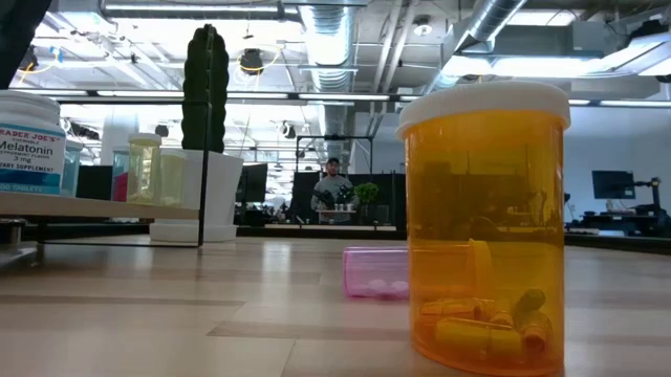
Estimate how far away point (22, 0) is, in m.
0.386
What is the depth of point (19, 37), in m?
0.398
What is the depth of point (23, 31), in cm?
40.1
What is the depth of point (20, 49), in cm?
40.5
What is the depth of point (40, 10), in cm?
41.2
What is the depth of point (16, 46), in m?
0.398
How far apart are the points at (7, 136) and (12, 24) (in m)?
0.129
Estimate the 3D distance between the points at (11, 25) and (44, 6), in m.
0.051
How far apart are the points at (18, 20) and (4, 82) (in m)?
0.073
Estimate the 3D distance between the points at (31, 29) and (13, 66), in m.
0.050
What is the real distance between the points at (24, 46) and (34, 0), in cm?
5.4
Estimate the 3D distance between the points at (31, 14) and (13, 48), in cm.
4.7
